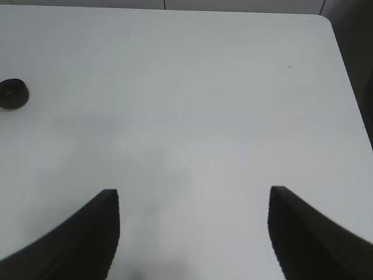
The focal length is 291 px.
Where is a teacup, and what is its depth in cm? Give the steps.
Position in the image: (13, 94)
Opposite edges: (14, 79), (14, 110)
Apparent size = 110 - 79 = 31 px
Real size: about 4.7 cm
Depth = focal length * real size / apparent size = 291 * 4.7 / 31 = 44.1 cm
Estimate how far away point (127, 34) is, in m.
0.55
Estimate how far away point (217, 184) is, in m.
0.37
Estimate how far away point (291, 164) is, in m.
0.40
